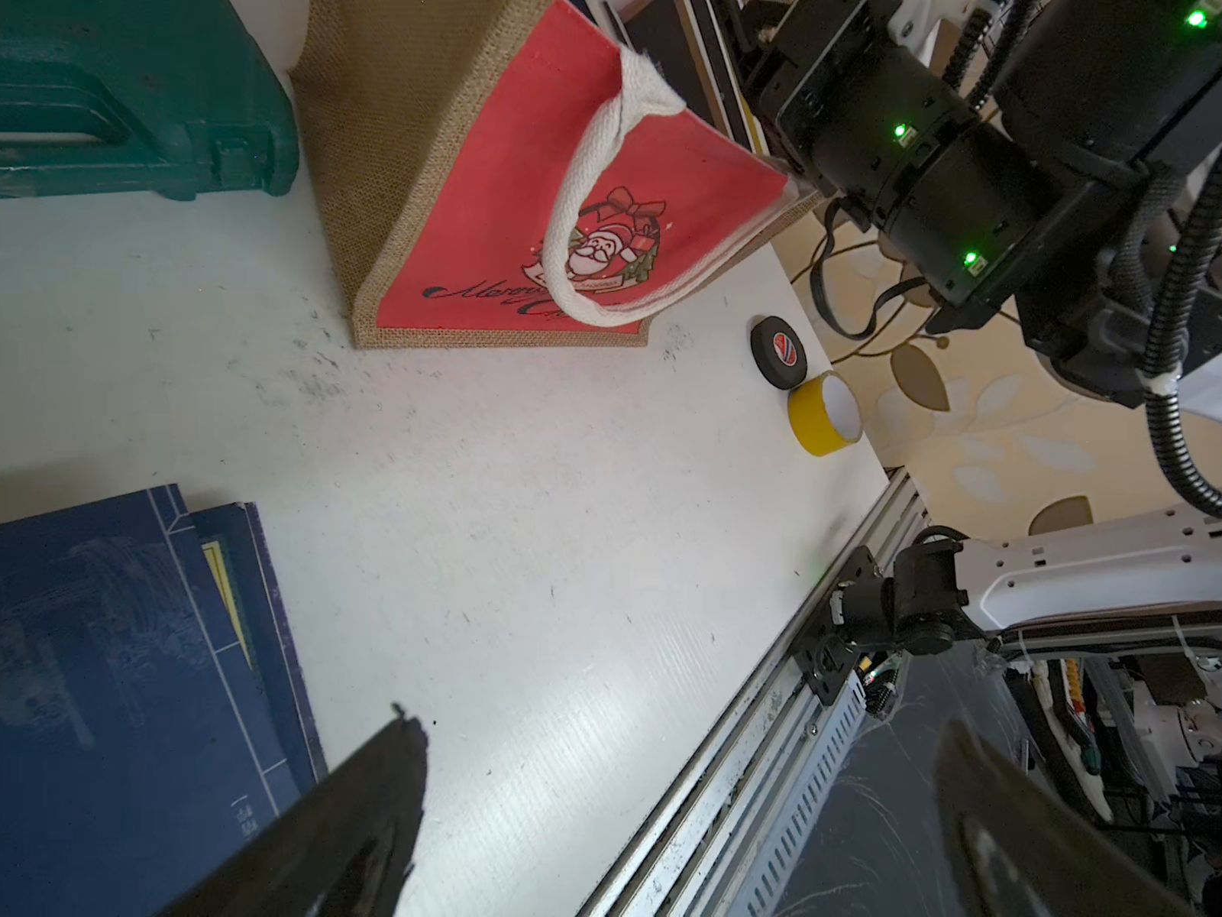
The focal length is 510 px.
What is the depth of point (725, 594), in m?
0.473
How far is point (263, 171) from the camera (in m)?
0.306
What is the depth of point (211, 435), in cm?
27.0
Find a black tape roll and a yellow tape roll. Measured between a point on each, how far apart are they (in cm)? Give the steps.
Black tape roll: at (778, 352), depth ≈ 62.5 cm
Yellow tape roll: at (822, 412), depth ≈ 59.7 cm
Offset in the image plane ≈ 8.4 cm
Depth offset = 62.5 - 59.7 = 2.8 cm
Straight-line distance = sqrt(offset in the image plane^2 + depth offset^2) = sqrt(8.4^2 + 2.8^2) = 8.9 cm
